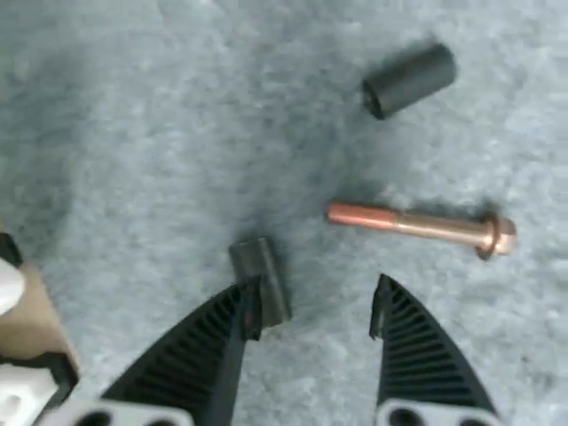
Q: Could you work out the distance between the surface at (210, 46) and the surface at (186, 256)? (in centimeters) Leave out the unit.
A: 8.8
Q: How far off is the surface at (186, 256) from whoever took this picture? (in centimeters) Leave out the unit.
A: 16.2
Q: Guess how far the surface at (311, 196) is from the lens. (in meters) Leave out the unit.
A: 0.165
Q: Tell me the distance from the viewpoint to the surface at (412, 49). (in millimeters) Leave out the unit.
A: 169
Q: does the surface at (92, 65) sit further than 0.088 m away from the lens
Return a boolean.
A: True
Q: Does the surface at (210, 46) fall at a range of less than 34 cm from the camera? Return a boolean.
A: True
